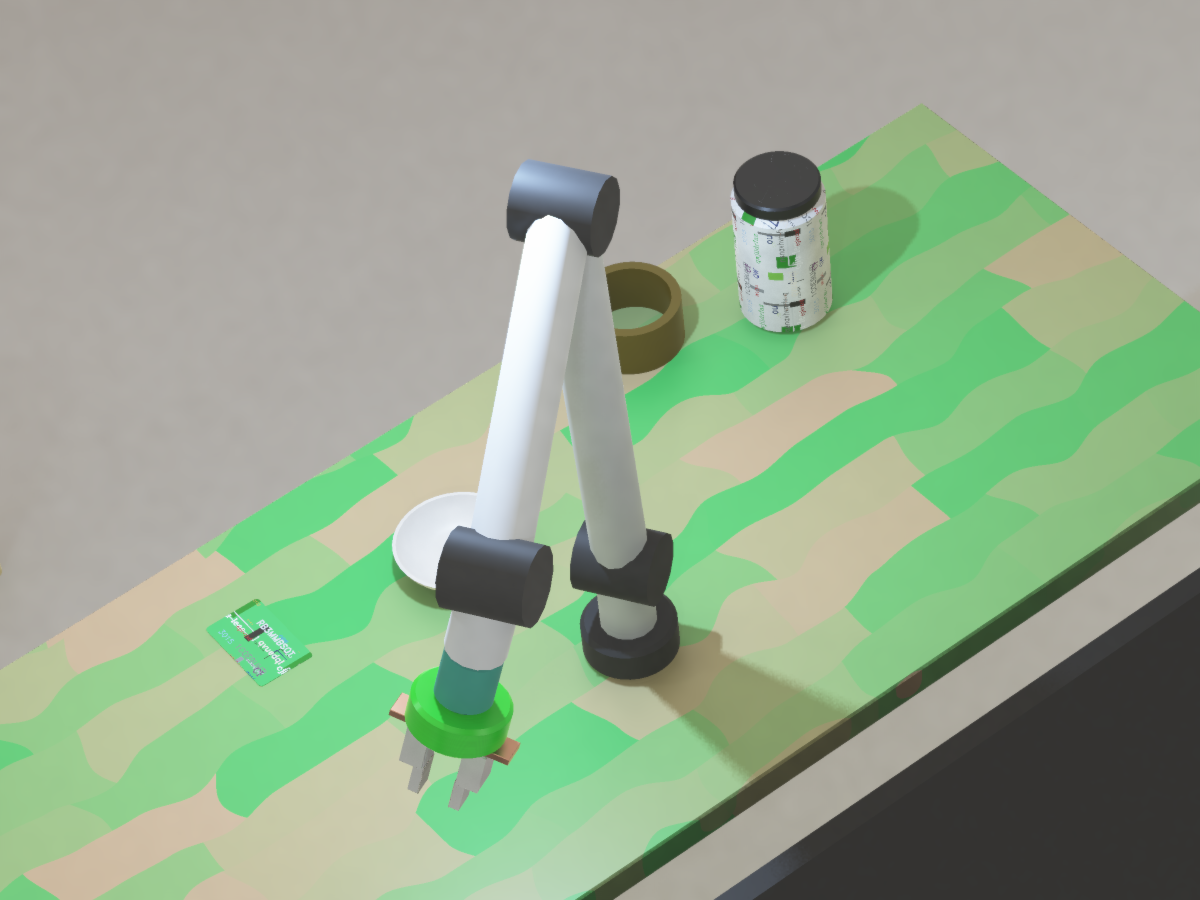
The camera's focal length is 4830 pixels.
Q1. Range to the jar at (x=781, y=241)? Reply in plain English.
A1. The depth of the jar at (x=781, y=241) is 4.20 m.

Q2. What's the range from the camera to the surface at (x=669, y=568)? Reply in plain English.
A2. The surface at (x=669, y=568) has a depth from the camera of 3.99 m.

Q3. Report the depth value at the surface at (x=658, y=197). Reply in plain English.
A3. The depth of the surface at (x=658, y=197) is 5.70 m.

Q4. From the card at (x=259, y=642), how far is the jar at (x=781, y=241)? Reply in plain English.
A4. Between the card at (x=259, y=642) and the jar at (x=781, y=241), the distance is 0.58 m.

